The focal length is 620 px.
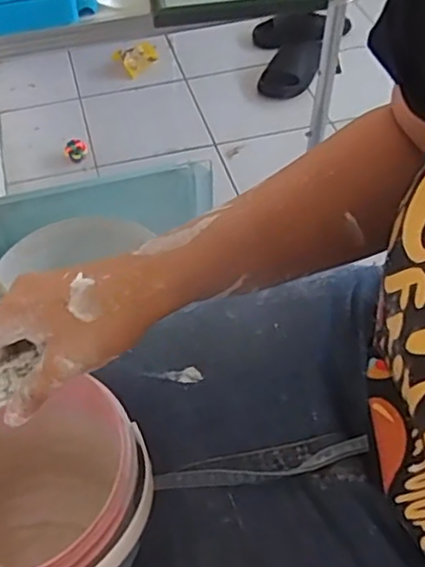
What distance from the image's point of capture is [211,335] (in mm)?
515

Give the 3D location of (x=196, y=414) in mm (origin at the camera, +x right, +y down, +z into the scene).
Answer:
(-14, 97, 474)

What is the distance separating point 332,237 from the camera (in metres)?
0.404

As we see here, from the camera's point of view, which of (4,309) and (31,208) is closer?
(4,309)

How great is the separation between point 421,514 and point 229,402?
18.9 centimetres

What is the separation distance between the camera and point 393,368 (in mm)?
311

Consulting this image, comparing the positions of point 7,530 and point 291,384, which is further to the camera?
point 7,530

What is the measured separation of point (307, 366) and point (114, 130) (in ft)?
4.055

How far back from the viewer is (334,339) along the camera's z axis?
1.587ft

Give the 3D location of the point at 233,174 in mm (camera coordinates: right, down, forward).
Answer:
(46, -265, 1522)

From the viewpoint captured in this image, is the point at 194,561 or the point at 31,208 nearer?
the point at 194,561

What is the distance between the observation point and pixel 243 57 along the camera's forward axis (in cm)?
177.0

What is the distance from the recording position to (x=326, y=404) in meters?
0.447

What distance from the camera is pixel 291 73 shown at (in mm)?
1663

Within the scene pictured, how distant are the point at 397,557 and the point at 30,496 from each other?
1.175 feet

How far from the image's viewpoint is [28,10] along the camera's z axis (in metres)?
0.717

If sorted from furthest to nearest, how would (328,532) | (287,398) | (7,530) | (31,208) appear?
(31,208) → (7,530) → (287,398) → (328,532)

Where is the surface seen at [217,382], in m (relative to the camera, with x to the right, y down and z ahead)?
(0.002, 0.075, 0.489)

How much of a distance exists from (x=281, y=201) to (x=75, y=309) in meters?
0.142

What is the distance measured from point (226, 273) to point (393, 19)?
6.66 inches

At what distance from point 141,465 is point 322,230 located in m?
0.202

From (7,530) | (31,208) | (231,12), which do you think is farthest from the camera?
(31,208)

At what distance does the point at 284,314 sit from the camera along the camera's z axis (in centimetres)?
50.8
